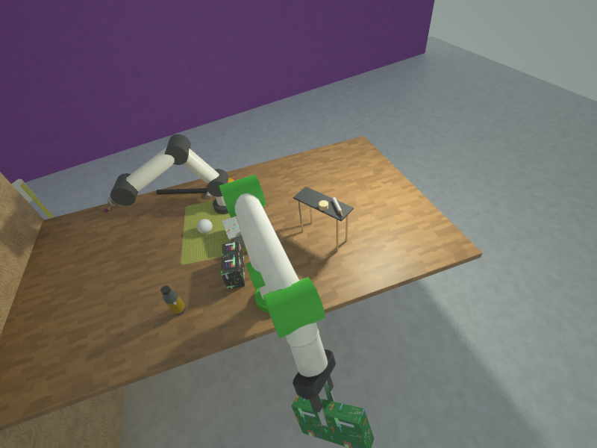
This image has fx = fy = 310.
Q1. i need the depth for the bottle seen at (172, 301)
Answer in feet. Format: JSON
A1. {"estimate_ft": 3.6}

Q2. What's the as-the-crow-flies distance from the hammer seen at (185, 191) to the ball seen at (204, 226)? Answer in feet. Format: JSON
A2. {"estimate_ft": 1.2}

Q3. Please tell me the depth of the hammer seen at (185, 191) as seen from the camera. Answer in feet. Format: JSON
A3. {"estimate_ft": 5.4}

